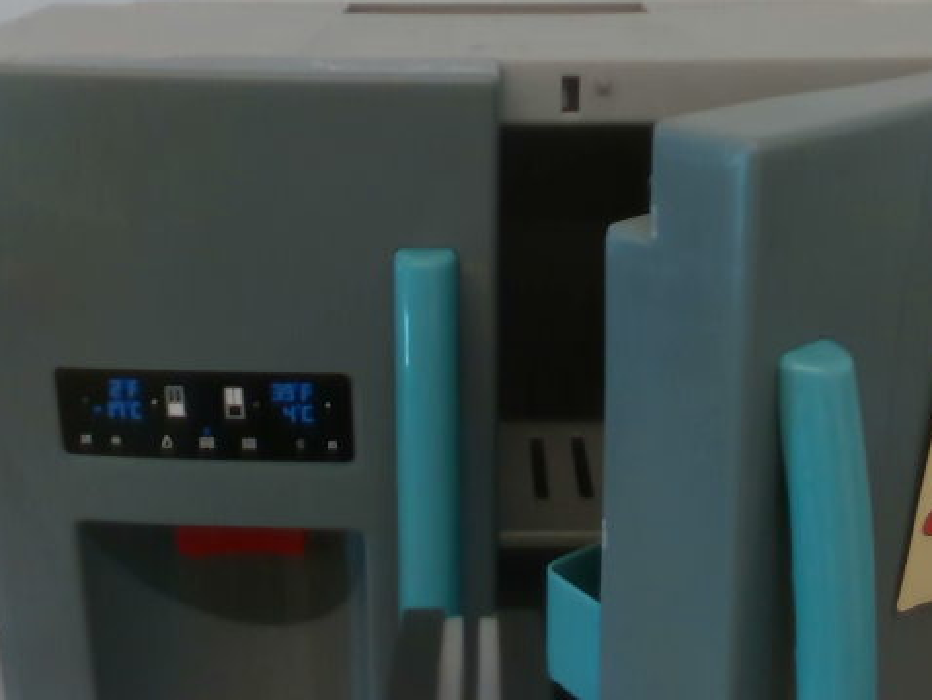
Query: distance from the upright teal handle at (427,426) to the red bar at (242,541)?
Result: Roughly 3.7in.
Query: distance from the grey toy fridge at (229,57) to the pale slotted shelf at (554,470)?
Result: Roughly 7.3in.
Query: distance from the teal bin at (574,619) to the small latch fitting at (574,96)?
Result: Roughly 5.8in.
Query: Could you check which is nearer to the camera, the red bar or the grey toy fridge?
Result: The grey toy fridge.
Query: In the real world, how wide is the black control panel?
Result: Roughly 1.0in.
